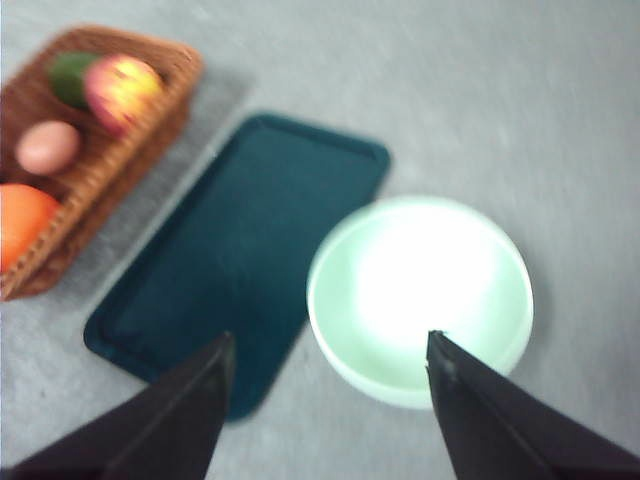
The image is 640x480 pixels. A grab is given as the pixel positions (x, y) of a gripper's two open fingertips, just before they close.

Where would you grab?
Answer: [[20, 179], [98, 139]]

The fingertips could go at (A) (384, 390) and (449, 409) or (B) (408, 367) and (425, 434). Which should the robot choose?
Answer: B

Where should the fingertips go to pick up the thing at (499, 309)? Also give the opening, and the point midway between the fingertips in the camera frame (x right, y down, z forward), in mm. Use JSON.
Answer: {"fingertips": [[304, 292], [361, 295]], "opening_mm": 43, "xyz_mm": [3, 41, 334]}

